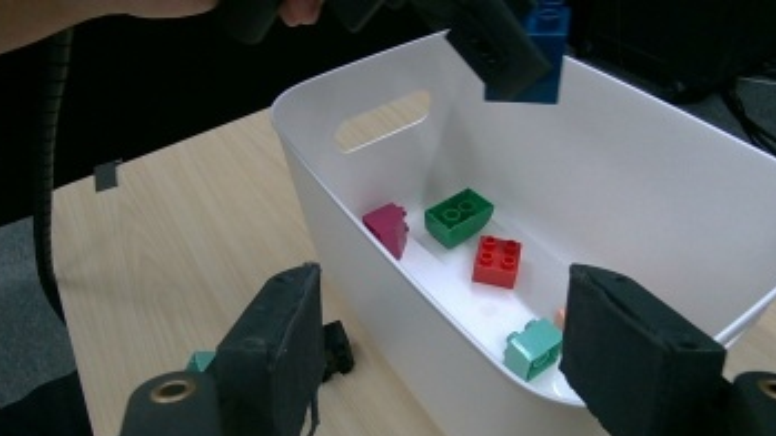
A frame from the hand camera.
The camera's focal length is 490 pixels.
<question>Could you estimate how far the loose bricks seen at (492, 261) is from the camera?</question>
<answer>35.8cm</answer>
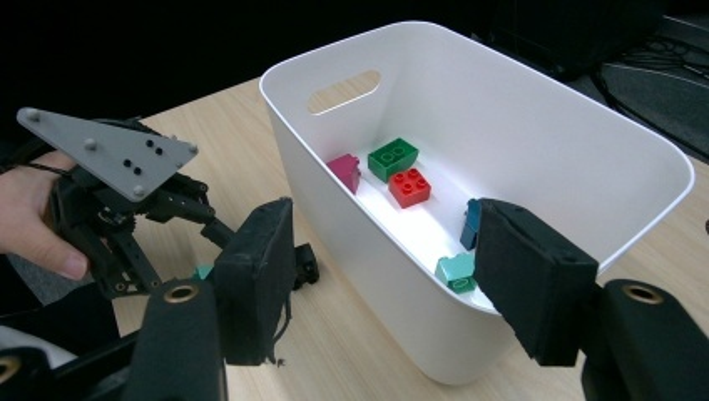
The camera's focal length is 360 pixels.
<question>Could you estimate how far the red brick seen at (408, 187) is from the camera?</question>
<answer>36.7cm</answer>
